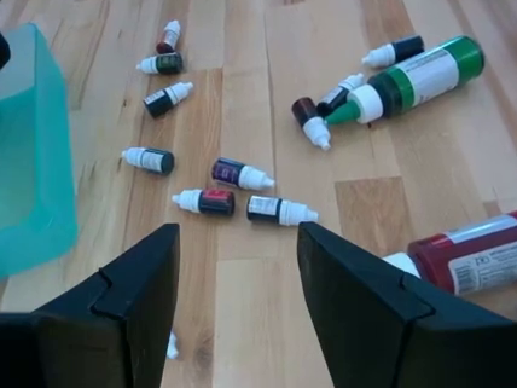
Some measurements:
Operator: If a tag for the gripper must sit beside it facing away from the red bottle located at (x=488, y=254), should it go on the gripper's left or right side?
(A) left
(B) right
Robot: (A) left
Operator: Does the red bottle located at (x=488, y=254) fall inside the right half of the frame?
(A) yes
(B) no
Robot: (A) yes
